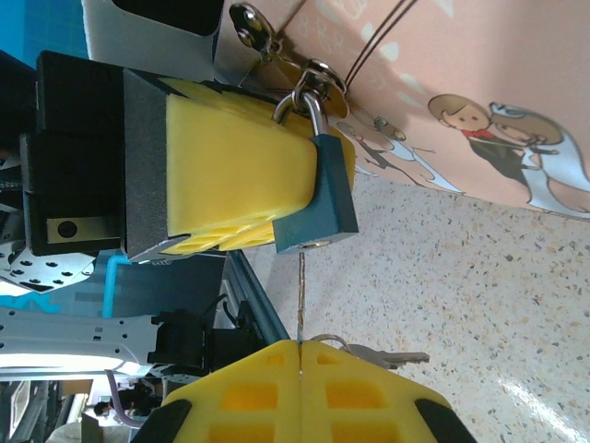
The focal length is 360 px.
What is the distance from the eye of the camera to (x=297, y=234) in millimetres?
89

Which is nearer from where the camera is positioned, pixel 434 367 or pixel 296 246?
pixel 296 246

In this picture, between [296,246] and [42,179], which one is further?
[42,179]

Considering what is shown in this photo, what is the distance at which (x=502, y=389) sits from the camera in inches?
6.89

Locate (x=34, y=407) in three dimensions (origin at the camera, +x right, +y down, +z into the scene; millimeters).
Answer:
(-3719, 2587, 5078)

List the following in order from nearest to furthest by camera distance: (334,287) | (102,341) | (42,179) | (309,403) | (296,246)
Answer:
(309,403), (296,246), (42,179), (334,287), (102,341)

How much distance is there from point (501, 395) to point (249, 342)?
38.1cm

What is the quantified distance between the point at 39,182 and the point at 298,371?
3.97 inches

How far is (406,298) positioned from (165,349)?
1.081ft

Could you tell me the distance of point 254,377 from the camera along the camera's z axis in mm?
72

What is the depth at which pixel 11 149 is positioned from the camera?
0.539 ft

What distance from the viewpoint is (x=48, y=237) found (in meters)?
0.122

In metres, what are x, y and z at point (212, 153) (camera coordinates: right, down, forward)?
(-0.019, -0.017, 0.083)

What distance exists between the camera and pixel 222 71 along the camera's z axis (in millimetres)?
129

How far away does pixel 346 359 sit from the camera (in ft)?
0.260

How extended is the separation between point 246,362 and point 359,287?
0.236 metres

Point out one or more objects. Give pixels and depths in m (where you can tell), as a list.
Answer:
- padlock (323, 199): 0.082 m
- spare key (392, 355)

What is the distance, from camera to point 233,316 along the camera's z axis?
663 mm
